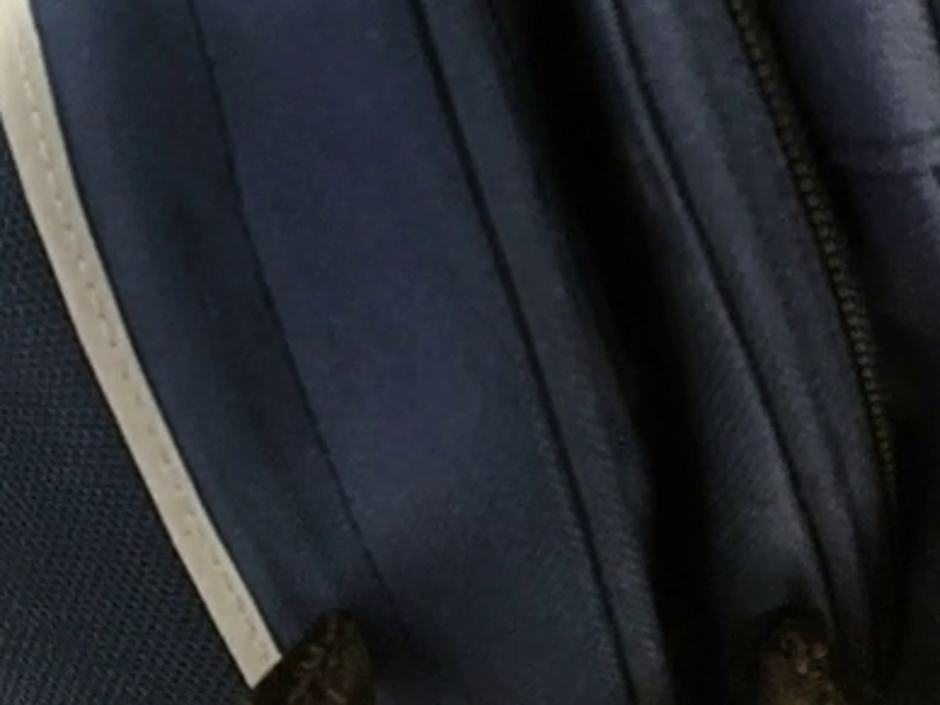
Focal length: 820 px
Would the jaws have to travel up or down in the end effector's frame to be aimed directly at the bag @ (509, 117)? up
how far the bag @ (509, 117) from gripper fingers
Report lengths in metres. 0.066 metres
